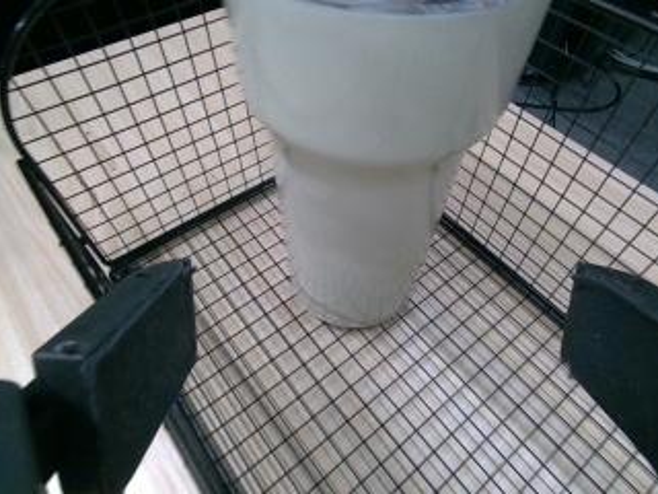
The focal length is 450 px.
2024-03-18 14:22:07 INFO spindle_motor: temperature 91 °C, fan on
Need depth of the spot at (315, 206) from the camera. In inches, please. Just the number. 6.8
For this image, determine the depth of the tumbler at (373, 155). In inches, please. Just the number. 5.2
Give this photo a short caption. White tumbler in a black wire basket
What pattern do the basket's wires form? a square grid
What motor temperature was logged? 91 °C
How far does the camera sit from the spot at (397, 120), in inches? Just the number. 4.8
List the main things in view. tumbler, wire basket, wooden surface, gripper fingers, cables
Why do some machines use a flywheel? A flywheel stores rotational energy and helps keep the machine's speed steady.
